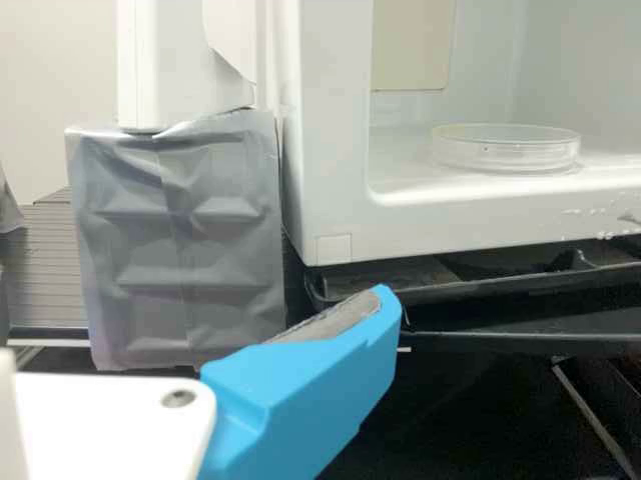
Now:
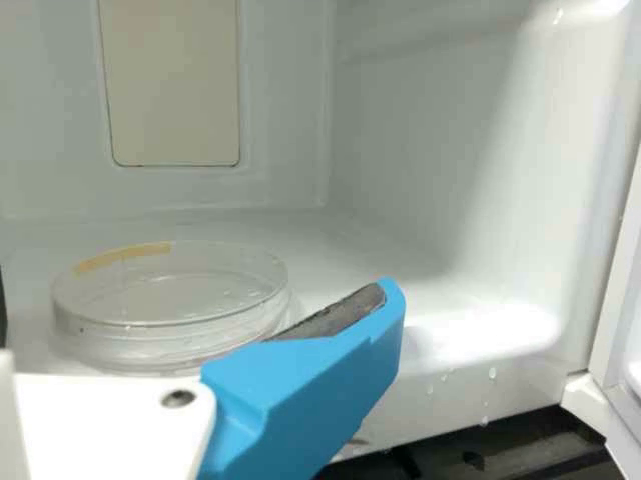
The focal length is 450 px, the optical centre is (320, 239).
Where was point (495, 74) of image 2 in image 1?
out of view
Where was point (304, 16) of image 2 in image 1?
out of view
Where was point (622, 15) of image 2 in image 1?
out of view
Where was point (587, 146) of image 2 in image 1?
out of view
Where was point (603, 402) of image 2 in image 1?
out of view
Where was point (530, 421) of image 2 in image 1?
out of view
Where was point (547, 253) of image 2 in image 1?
out of view
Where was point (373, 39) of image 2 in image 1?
out of view
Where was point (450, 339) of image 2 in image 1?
out of view
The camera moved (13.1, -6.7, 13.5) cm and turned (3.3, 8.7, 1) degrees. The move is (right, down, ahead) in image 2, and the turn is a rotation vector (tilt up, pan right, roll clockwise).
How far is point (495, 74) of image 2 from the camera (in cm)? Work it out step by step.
Match in image 1: out of view, so can't triangulate
Depth by eye ≈ 21.5 cm
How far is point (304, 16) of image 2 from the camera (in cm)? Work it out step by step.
Match in image 1: out of view, so can't triangulate
Depth by eye ≈ 35.5 cm
